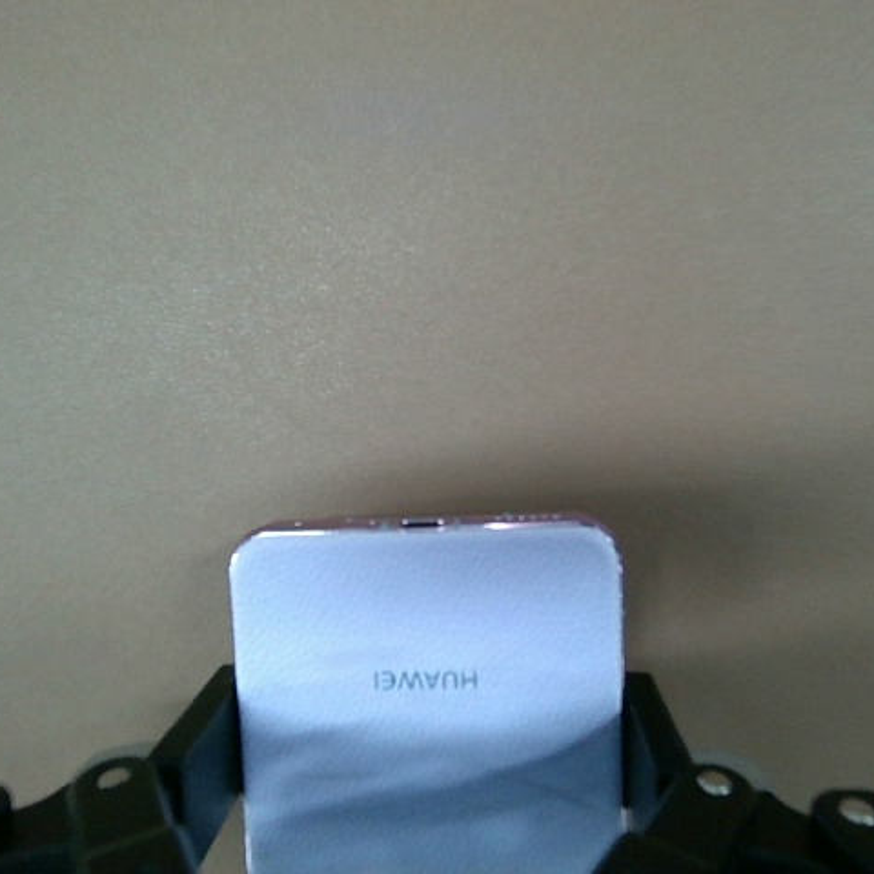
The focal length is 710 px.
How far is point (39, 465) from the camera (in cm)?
15.8
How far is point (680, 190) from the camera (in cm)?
15.9
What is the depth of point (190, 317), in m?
0.158
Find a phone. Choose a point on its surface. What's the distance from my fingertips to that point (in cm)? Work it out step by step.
Where the fingertips would meet: pixel (442, 696), depth ≈ 16.4 cm
Phone: pixel (430, 665), depth ≈ 13.9 cm
Ahead = object depth - fingertip depth = 13.9 - 16.4 = -2.5 cm
Right of the fingertips ≈ -0.1 cm
Down from the fingertips ≈ -1.5 cm
Straight-line distance = sqrt(ahead^2 + right^2 + down^2) = sqrt((-2.5)^2 + (-0.1)^2 + (-1.5)^2) = 2.9 cm
